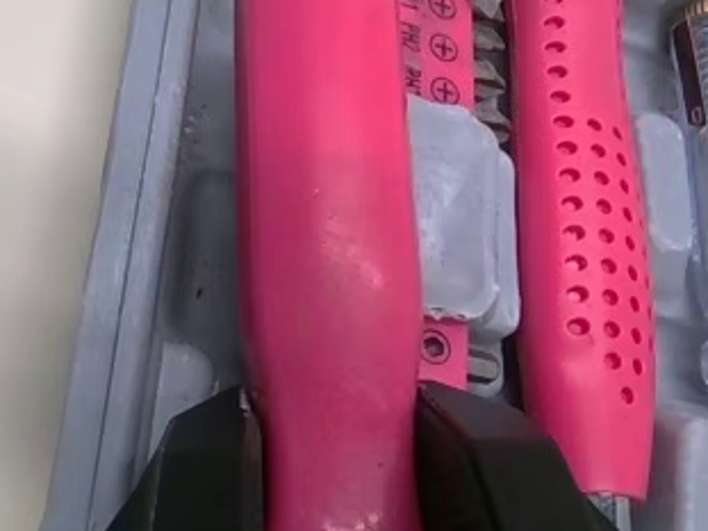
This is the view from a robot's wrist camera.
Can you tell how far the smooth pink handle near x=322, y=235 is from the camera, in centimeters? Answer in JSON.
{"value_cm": 9.5}
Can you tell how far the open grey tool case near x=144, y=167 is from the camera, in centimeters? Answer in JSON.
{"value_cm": 10.5}
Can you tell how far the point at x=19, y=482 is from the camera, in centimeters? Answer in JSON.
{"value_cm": 10.8}
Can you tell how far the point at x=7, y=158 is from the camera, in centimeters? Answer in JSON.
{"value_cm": 12.3}
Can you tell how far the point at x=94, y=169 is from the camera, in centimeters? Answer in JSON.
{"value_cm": 12.7}
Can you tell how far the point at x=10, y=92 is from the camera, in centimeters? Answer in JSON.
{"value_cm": 12.7}
